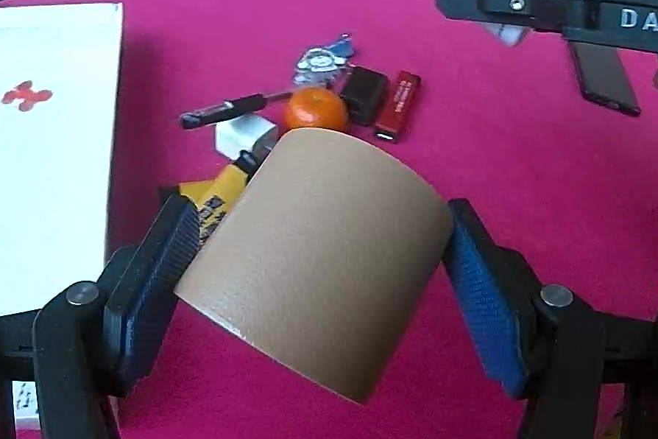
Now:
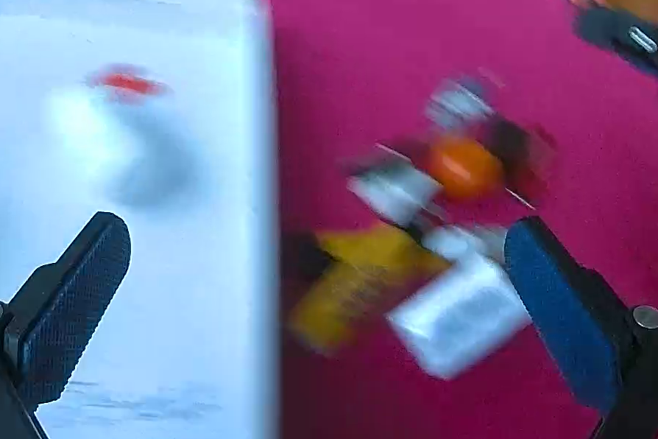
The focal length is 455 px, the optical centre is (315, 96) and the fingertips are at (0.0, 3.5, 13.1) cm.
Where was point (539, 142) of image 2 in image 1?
[398, 83]
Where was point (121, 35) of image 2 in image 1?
[19, 59]
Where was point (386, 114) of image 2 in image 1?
[254, 86]
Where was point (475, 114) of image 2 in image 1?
[327, 67]
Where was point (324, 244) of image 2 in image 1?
[183, 191]
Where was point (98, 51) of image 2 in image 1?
[3, 76]
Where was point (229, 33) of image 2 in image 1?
[104, 38]
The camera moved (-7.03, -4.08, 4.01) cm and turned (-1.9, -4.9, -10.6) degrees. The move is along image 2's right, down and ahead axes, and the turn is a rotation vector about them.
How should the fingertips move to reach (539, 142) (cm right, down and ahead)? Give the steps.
Same point in image 1: (398, 83)
Lens distortion: too large to triangulate
Depth ≈ 31.1 cm
Right of the camera ≈ 16.8 cm
Down from the camera ≈ 3.4 cm
Offset = (right, down, depth) − fingertips = (16.8, 3.4, 31.1) − (0.0, 3.5, 13.1) = (16.8, -0.1, 18.0) cm
Would closing now pinch that exact spot? no
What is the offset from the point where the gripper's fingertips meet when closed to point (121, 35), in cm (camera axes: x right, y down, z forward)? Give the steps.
Same point in image 1: (19, 59)
Lens distortion: too large to triangulate
Depth ≈ 29.9 cm
Right of the camera ≈ -13.8 cm
Down from the camera ≈ -4.3 cm
Offset = (right, down, depth) − fingertips = (-13.8, -4.3, 29.9) − (0.0, 3.5, 13.1) = (-13.8, -7.8, 16.8) cm
Would closing now pinch that exact spot? no
